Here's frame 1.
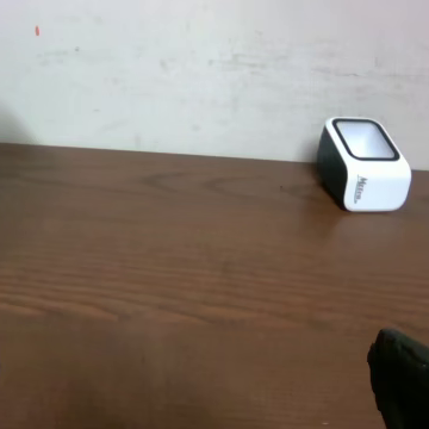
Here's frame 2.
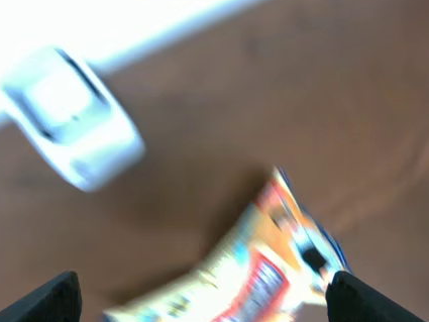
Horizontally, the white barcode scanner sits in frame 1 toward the right.
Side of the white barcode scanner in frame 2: left.
